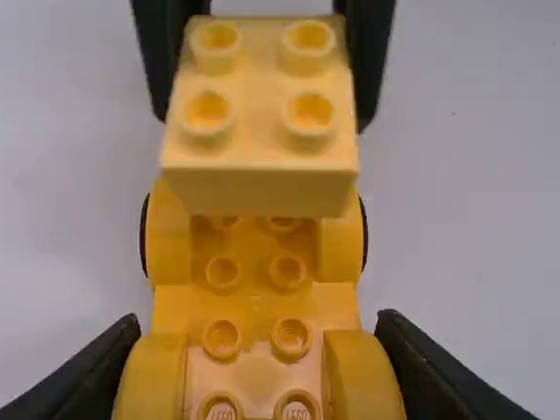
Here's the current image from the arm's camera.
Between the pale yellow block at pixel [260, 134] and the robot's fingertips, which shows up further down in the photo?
the robot's fingertips
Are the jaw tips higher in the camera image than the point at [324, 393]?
yes
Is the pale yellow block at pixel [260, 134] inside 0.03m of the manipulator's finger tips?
no
